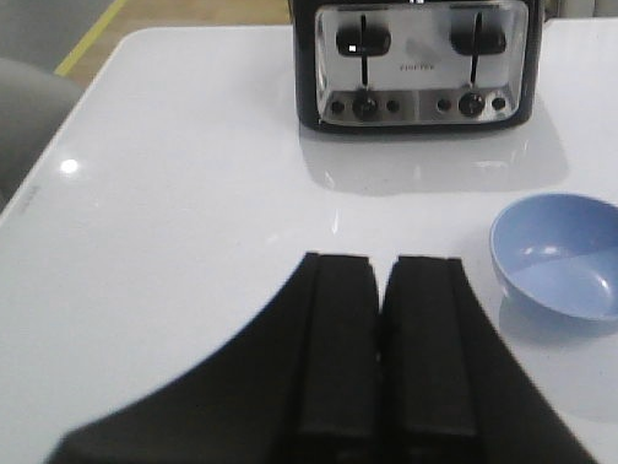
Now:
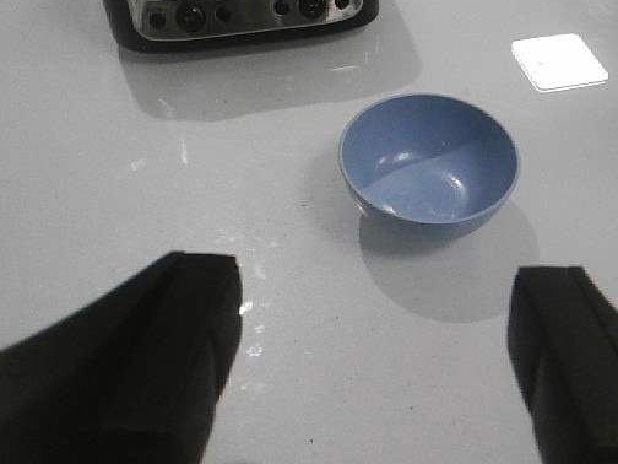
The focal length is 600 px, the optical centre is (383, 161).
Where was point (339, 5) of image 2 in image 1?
[495, 107]
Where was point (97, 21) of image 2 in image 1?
[284, 104]
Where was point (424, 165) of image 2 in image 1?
[571, 261]
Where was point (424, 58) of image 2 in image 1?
[572, 162]
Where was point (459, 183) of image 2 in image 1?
[605, 283]
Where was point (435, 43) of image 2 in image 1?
[584, 149]
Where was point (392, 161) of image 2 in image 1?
[539, 253]
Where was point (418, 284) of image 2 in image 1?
[557, 376]
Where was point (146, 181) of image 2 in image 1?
[312, 242]
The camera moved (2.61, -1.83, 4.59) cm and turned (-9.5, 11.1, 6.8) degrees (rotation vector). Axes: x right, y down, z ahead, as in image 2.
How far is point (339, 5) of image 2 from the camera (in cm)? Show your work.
In image 1: (495, 107)
Lens distortion: small
With the camera's turn undone = (495, 107) rotated by (9.5, -11.1, -6.8) degrees = (366, 0)
Disparity in x = 366 − 339 = 27 px
Pixels from centre = 366 − 383 = -17 px
Depth = (focal length × move right − pixels from centre × move ahead) / disparity = (600 × 2.61 − (-17) × 4.59) / 27 = (1566 − (-78.03)) / 27 = 1644.03 / 27 = 60.9 cm
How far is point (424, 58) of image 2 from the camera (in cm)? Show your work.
In image 1: (572, 162)
Lens distortion: small
With the camera's turn undone = (572, 162) rotated by (9.5, -11.1, -6.8) degrees = (445, 48)
Disparity in x = 445 − 424 = 21 px
Pixels from centre = 445 − 383 = 62 px
Depth = (focal length × move right − pixels from centre × move ahead) / disparity = (600 × 2.61 − 62 × 4.59) / 21 = (1566 − 284.58) / 21 = 1281.42 / 21 = 61.0 cm
